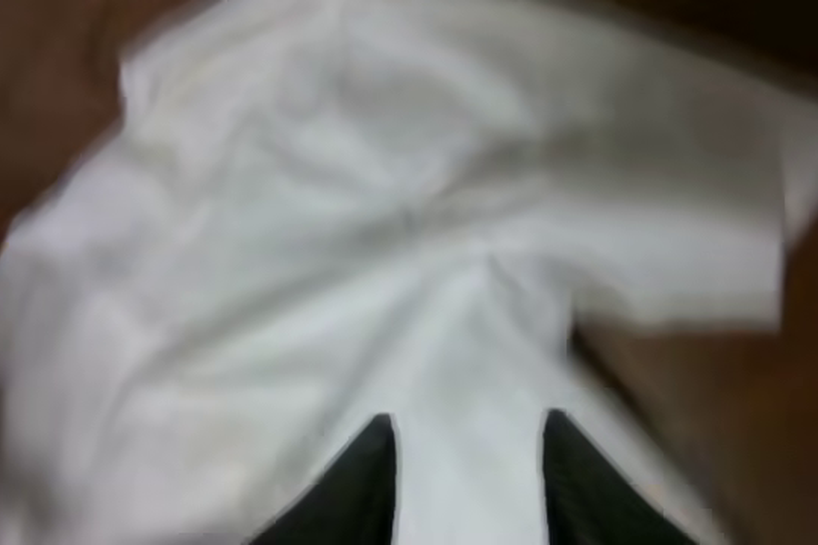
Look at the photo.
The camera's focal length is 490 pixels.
[request] gripper has to go left to reach the white cloth near (400, 176)? Yes or no?
[reply] yes
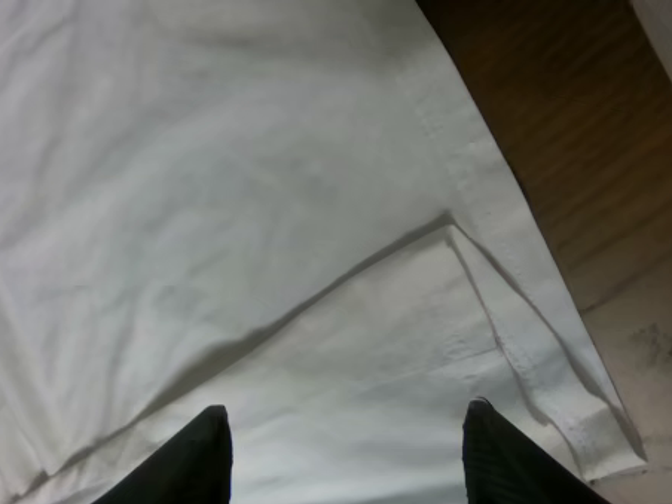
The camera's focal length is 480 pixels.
[request] gripper has to go left to reach the white cloth near (155, 158)? Yes or no?
[reply] yes
